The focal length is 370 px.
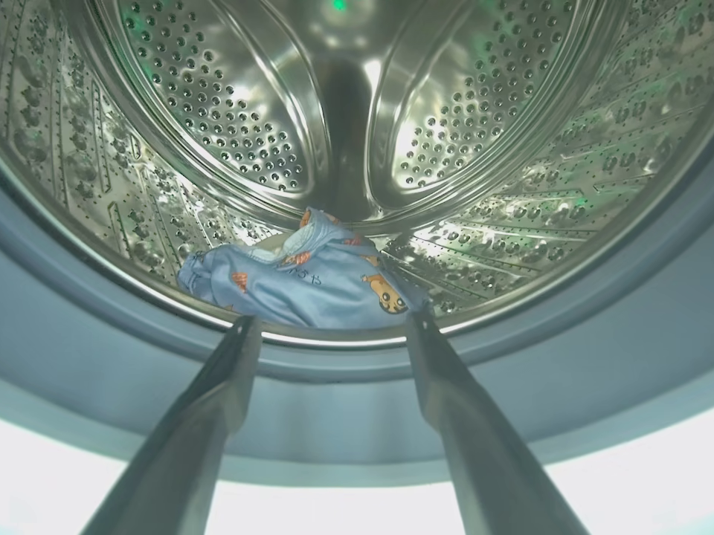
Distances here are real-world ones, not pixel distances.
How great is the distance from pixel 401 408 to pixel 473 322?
69 millimetres

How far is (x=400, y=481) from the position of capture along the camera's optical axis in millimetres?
173

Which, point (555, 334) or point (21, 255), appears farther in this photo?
point (555, 334)

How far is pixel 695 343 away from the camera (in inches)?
5.55

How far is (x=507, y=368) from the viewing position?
0.646 ft

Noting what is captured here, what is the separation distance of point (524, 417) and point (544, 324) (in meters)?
0.052

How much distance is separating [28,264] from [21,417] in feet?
0.197

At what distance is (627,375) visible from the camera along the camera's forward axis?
6.23 inches

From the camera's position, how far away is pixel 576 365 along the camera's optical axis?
0.177m

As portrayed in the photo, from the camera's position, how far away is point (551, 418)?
0.169 meters

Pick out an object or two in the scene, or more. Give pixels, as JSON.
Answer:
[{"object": "drum", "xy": [201, 112]}]

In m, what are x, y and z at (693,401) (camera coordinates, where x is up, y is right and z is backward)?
(-0.050, 0.124, -0.135)

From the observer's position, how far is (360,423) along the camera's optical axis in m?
0.190

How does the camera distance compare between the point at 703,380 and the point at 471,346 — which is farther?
the point at 471,346

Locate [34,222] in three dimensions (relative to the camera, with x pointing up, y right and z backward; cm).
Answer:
(1.9, -13.5, -14.4)

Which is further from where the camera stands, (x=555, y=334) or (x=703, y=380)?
(x=555, y=334)

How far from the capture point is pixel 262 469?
0.543ft

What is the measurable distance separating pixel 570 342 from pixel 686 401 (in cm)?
5.3
